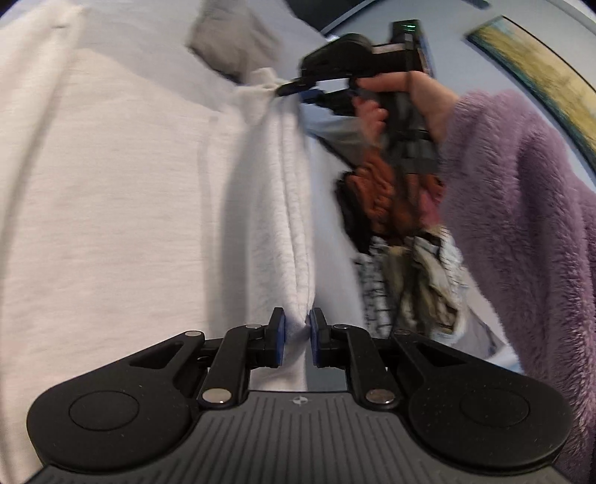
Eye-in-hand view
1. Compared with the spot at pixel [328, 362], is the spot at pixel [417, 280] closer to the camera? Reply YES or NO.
NO.
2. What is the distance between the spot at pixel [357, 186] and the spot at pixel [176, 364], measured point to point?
549 millimeters.
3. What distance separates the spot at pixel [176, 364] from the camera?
70 millimeters.
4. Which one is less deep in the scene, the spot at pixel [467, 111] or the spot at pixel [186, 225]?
The spot at pixel [467, 111].
